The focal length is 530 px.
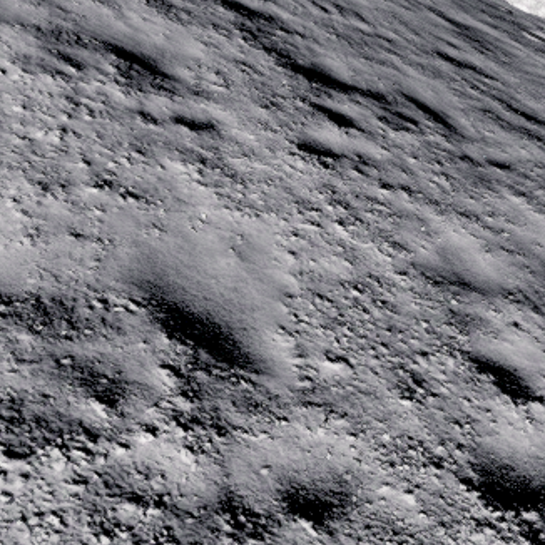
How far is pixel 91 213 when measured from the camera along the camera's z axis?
4346 millimetres

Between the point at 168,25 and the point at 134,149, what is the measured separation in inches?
125

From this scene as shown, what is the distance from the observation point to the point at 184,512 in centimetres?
273

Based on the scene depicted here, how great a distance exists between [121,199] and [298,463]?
2.61 metres

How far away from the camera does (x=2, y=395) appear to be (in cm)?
305

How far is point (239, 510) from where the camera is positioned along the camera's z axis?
279cm

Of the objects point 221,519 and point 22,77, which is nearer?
point 221,519

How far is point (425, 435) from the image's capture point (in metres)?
3.40

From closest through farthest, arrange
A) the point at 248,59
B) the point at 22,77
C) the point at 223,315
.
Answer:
the point at 223,315
the point at 22,77
the point at 248,59

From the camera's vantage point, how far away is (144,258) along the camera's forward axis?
4.10 meters

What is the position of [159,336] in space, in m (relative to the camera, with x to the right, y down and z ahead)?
(-0.70, 0.43, 3.57)

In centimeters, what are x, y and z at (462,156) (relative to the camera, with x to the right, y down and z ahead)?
(257, -155, 703)

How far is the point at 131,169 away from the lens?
193 inches

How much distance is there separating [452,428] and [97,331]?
241 centimetres

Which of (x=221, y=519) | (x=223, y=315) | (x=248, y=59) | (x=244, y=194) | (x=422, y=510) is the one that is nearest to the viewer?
(x=221, y=519)

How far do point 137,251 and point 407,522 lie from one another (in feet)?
8.69

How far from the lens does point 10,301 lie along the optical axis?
11.6ft

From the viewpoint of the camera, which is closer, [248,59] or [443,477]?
[443,477]

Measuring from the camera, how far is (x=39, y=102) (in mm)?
5337

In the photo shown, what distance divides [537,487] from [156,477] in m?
2.43

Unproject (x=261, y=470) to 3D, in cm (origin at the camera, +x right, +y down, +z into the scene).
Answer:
(-5, 113, 299)

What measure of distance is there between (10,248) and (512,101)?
345 inches
